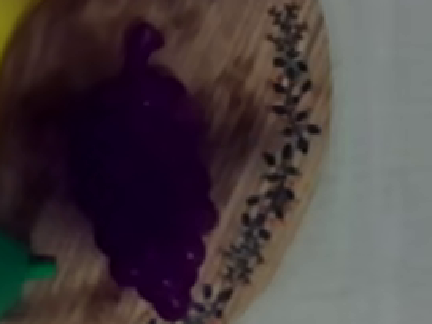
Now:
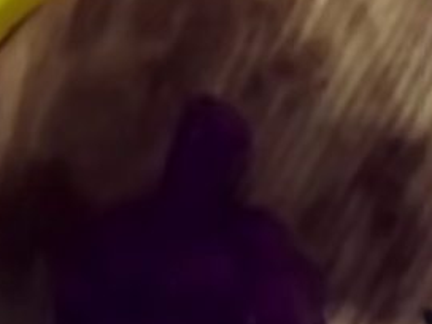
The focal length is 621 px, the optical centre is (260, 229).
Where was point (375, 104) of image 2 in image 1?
[225, 39]
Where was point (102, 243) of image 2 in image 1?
[97, 89]
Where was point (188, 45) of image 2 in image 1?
[129, 11]
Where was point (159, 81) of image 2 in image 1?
[115, 29]
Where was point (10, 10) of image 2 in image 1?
out of view
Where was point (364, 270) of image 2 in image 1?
[226, 130]
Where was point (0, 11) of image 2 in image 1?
out of view
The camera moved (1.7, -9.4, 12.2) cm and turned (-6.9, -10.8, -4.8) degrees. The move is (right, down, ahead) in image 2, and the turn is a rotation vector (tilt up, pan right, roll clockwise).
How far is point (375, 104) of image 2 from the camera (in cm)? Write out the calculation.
In image 1: (225, 39)
Lens distortion: too large to triangulate
Depth ~ 15.2 cm
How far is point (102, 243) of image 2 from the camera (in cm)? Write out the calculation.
In image 1: (97, 89)
Lens distortion: too large to triangulate
Depth ~ 12.1 cm
